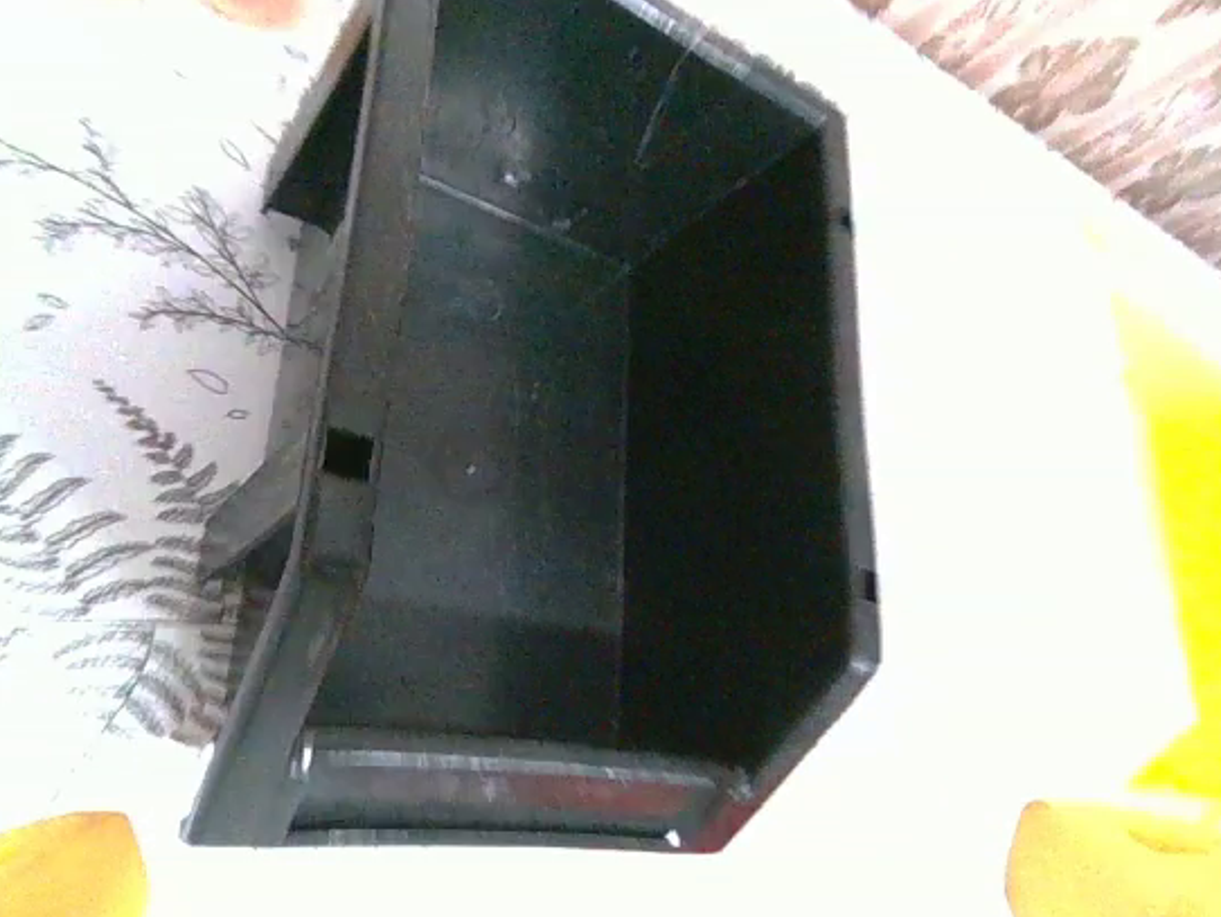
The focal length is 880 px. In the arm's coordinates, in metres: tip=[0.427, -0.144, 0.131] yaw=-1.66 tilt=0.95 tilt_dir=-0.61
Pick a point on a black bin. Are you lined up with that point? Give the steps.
Black bin: at (575, 501)
Going straight down, the gripper lands at: (331, 839)
Gap right in the picture: about 0.072 m
Gap up in the picture: about 0.086 m
Picture right, in the arm's axes = (cos(yaw), sin(yaw)) = (cos(-1.66), sin(-1.66)) = (-0.089, -0.996)
Picture up, in the arm's axes = (-sin(yaw), cos(yaw)) = (0.996, -0.089)
Move = gap right * picture right + gap up * picture up = 0.072 * (-0.089, -0.996) + 0.086 * (0.996, -0.089) = (0.079, -0.079) m
Goal = tip + move = (0.427, -0.144) + (0.079, -0.079) = (0.506, -0.223) m
Distance to move = sqrt(0.079^2 + (-0.079)^2) = 0.112 m
Lined up (within 0.02 m)? 0.112 >= 0.02, so no
